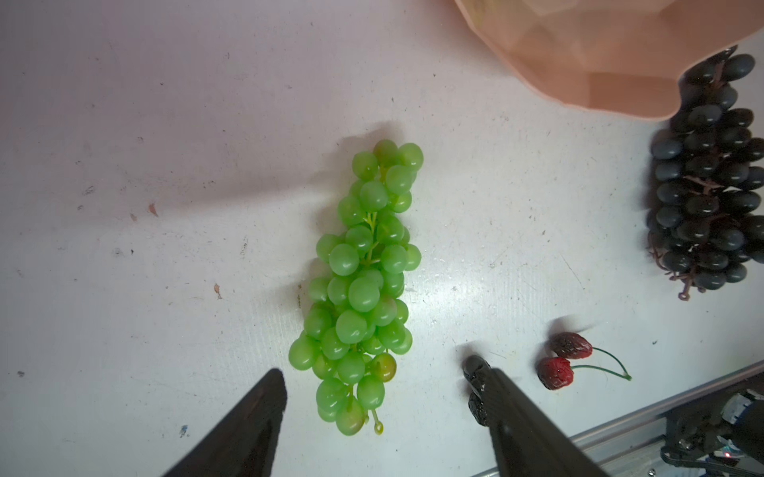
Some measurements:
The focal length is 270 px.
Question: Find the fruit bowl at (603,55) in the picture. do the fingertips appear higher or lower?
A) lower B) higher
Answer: A

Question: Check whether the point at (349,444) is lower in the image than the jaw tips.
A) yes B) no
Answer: A

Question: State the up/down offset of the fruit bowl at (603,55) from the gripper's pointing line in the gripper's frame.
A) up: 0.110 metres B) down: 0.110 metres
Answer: A

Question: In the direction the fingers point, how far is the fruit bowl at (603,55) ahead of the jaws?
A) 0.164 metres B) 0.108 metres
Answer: A

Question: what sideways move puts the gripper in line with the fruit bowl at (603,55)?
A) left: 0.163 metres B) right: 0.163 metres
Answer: B

